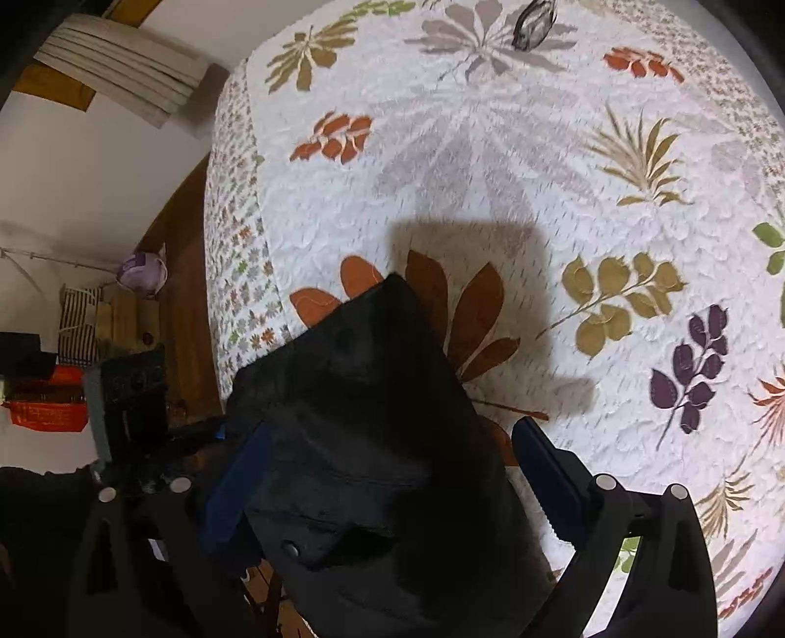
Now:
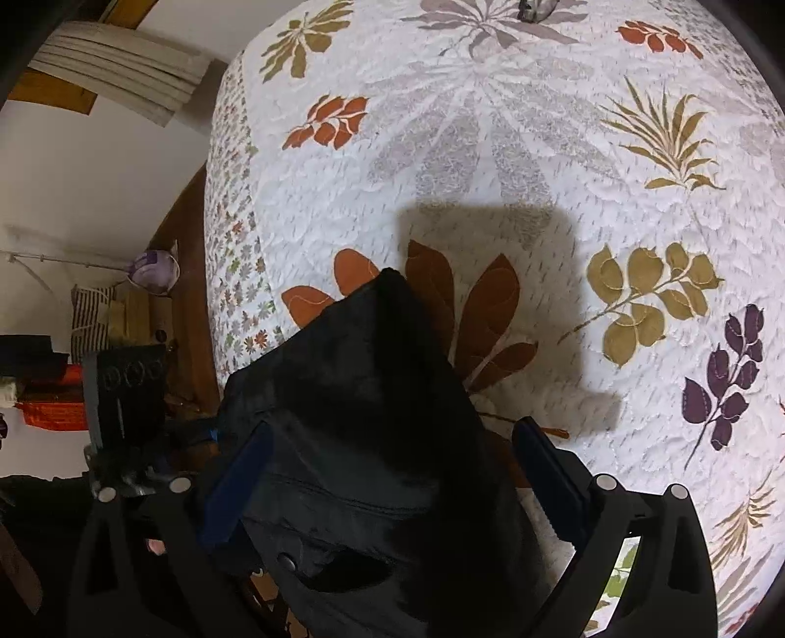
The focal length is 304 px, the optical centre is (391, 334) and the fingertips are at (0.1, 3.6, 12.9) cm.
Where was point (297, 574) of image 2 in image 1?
[300, 560]
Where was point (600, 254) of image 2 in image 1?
[574, 263]
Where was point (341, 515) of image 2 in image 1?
[351, 494]
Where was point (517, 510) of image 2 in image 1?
[506, 486]
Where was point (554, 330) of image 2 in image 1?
[534, 327]
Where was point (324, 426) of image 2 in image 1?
[335, 413]
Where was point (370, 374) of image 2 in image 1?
[377, 367]
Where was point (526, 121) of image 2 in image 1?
[513, 146]
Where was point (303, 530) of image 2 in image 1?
[311, 514]
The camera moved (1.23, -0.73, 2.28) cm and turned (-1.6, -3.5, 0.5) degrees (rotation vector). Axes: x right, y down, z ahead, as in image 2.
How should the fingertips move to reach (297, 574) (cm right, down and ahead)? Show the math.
In image 1: (300, 560)
Lens distortion: too large to triangulate
Depth ~ 16.4 cm
Right of the camera ~ -7.0 cm
Down from the camera ~ 17.9 cm
From the fingertips = (right, down, depth) - fingertips = (-7.0, 17.9, 16.4) - (0.1, 3.6, 12.9) = (-7.1, 14.3, 3.5) cm
Would the fingertips close on that exact spot? no
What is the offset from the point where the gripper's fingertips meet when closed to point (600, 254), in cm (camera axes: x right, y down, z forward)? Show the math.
In image 1: (574, 263)
Lens distortion: too large to triangulate
Depth ~ 12.1 cm
Right of the camera ~ 10.4 cm
Down from the camera ~ -3.9 cm
From the fingertips = (right, down, depth) - fingertips = (10.4, -3.9, 12.1) - (0.1, 3.6, 12.9) = (10.3, -7.5, -0.8) cm
Would the fingertips close on that exact spot? no
